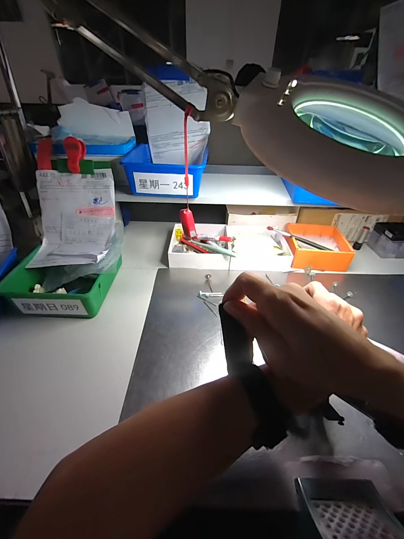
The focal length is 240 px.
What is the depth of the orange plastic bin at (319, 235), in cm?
55.0
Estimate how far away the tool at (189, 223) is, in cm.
38.7
